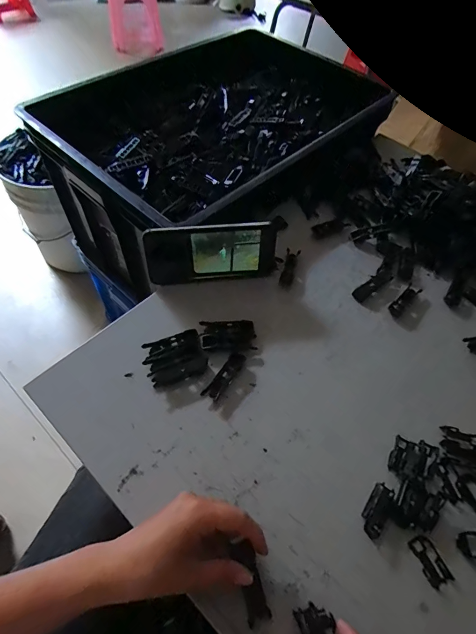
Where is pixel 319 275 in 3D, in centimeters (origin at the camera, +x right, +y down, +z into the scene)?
(11.7, -5.9, 51.2)

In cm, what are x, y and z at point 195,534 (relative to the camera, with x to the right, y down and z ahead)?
(-3.3, 17.2, 28.2)

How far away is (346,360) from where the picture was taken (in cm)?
43.8

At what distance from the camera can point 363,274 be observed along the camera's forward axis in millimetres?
518

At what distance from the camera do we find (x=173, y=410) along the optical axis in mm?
398

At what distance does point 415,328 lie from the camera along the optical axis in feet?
1.561

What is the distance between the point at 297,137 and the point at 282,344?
16.83 inches

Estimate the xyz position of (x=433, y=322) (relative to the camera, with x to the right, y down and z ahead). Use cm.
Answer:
(26.5, 0.8, 48.5)

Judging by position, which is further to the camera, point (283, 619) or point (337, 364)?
point (337, 364)

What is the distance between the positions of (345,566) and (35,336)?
41.27 inches

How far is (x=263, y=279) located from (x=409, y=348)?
0.209 m

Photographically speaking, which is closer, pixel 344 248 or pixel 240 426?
pixel 240 426

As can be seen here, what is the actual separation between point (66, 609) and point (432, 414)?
1.287 feet

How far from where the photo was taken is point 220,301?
0.469 meters

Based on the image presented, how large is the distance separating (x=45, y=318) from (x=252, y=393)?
36.80 inches

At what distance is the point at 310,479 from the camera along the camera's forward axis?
371 mm

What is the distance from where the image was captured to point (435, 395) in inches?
16.60

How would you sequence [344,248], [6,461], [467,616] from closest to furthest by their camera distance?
[467,616]
[344,248]
[6,461]

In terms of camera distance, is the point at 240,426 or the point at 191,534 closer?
the point at 191,534

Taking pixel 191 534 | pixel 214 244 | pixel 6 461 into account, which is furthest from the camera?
pixel 6 461

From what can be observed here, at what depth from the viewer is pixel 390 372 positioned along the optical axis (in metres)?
0.433

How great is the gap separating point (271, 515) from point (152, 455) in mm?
134

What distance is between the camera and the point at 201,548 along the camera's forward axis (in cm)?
28.4
